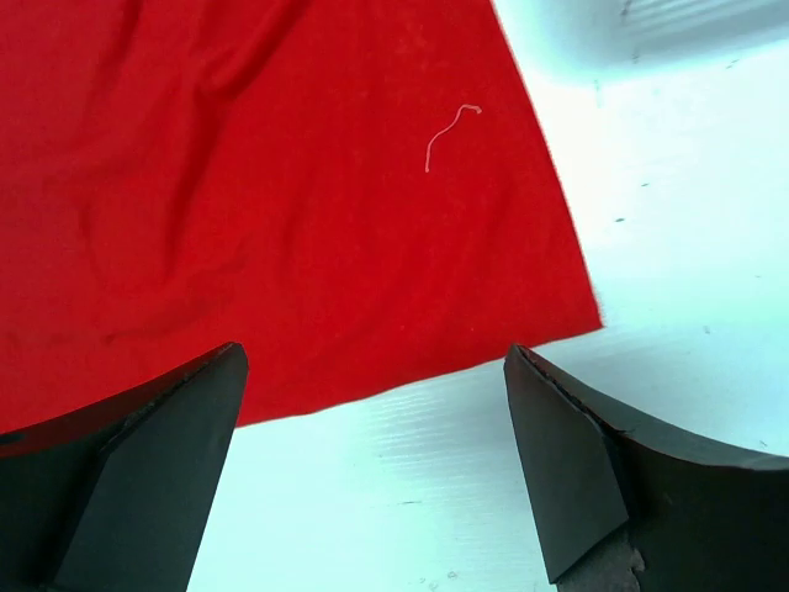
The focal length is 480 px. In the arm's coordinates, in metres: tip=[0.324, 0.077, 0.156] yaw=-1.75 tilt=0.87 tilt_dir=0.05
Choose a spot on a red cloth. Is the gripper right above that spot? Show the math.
Red cloth: pixel (215, 181)
Going straight down, the gripper lands at: (447, 319)
Offset right in the image: about -0.152 m
Offset up in the image: about 0.087 m
Image right, in the arm's axes = (cos(yaw), sin(yaw)) = (cos(-1.75), sin(-1.75)) = (-0.178, -0.984)
Image up, in the arm's axes = (-sin(yaw), cos(yaw)) = (0.984, -0.178)
Move = offset right * image right + offset up * image up = -0.152 * (-0.178, -0.984) + 0.087 * (0.984, -0.178) = (0.113, 0.134) m
Target = tip + move = (0.324, 0.077) + (0.113, 0.134) = (0.437, 0.211) m
Length of the move = sqrt(0.113^2 + 0.134^2) = 0.175 m
Lined up (within 0.02 m)? 0.175 >= 0.02, so no
